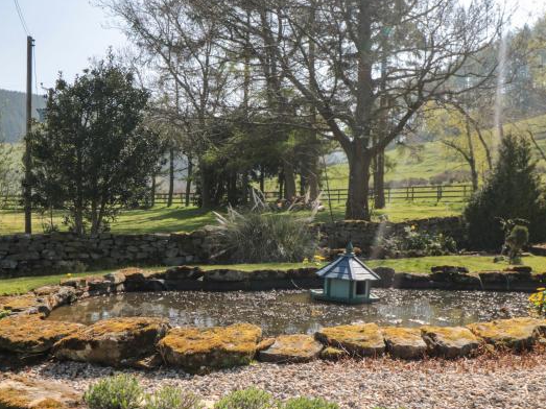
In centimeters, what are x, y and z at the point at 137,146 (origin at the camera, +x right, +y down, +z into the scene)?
(-372, -159, 1526)

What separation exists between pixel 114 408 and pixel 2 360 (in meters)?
2.08

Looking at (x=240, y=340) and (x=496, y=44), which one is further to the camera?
(x=496, y=44)

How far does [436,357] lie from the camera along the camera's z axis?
4.93m

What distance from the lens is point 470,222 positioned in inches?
638

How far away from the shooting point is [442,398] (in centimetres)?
364

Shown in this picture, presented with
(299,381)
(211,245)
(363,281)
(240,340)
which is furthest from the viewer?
(211,245)

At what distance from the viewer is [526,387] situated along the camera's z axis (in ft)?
12.4

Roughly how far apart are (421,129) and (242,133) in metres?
7.24

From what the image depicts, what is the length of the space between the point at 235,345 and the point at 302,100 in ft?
42.3

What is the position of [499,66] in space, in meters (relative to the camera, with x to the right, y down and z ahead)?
(6.95, -4.24, 16.29)

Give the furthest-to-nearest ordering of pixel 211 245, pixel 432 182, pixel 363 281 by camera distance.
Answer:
pixel 432 182 → pixel 211 245 → pixel 363 281

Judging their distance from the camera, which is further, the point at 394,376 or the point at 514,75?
the point at 514,75

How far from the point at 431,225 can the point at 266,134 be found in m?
6.14

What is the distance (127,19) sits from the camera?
71.3 ft

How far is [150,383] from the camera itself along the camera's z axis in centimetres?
427

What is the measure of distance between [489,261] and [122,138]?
1002cm

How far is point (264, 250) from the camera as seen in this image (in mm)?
12172

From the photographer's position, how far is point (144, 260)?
1316 cm

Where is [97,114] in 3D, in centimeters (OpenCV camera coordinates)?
(-474, -245, 1513)

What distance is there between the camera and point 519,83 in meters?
19.6

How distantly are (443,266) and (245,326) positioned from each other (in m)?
5.89

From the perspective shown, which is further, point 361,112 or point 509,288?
point 361,112
